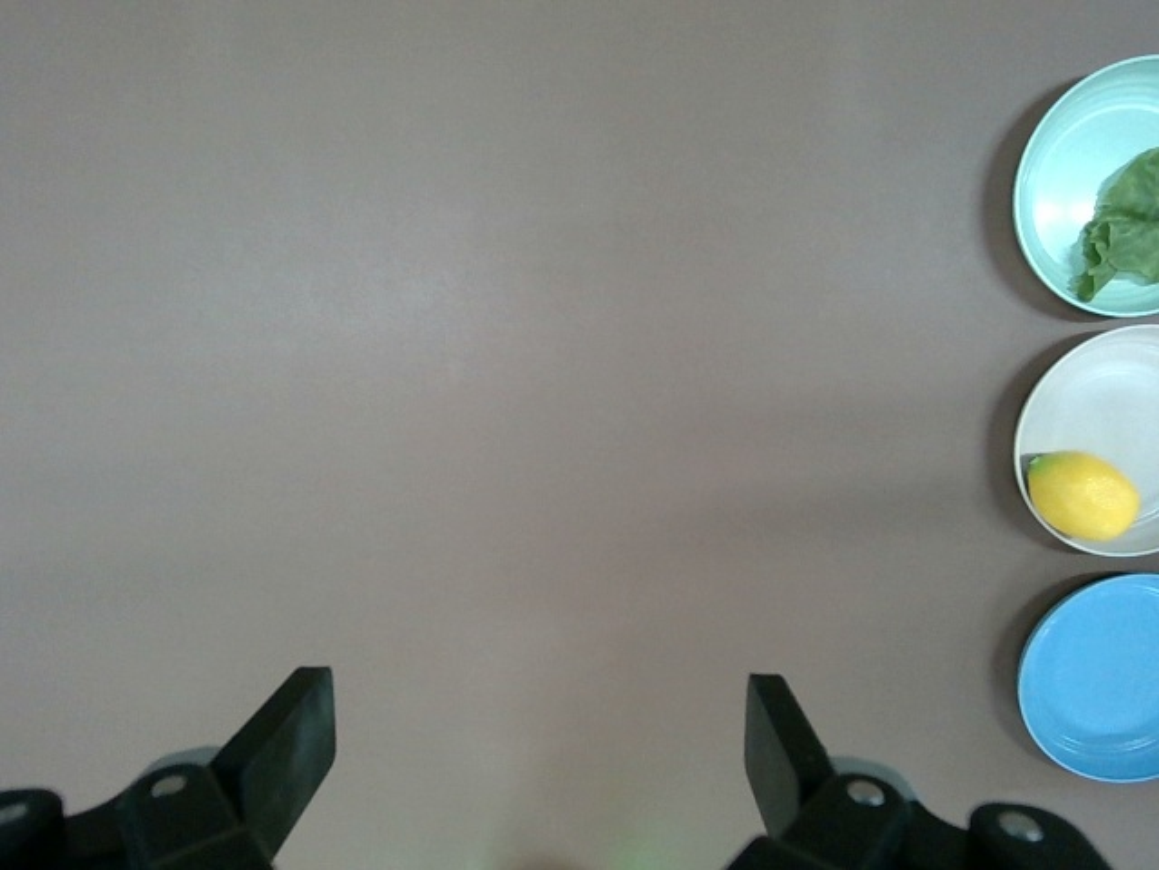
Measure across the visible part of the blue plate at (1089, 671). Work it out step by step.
Real size ≈ 17.6 cm
Edge pixels: (1088, 586), (1088, 776)
Size in pixels = 776 - 586 = 190 px
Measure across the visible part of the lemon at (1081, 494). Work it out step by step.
Real size ≈ 6.6 cm
Edge pixels: (1074, 535), (1089, 454)
Size in pixels = sqrt((1089 - 1074)^2 + (535 - 454)^2) = 82 px
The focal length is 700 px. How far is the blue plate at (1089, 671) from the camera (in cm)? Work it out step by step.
Distance from the camera = focal length * real size / size in pixels = 700 * 17.6 / 190 = 64.8 cm
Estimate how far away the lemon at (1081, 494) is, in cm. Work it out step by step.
Distance from the camera = focal length * real size / size in pixels = 700 * 6.6 / 82 = 56.3 cm
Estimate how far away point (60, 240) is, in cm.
60.4
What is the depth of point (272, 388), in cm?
61.9
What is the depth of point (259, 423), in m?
0.624
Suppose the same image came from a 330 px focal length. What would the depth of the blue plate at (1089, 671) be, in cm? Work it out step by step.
Distance from the camera = focal length * real size / size in pixels = 330 * 17.6 / 190 = 30.6 cm
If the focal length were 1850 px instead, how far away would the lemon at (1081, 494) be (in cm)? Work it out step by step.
Distance from the camera = focal length * real size / size in pixels = 1850 * 6.6 / 82 = 148.9 cm
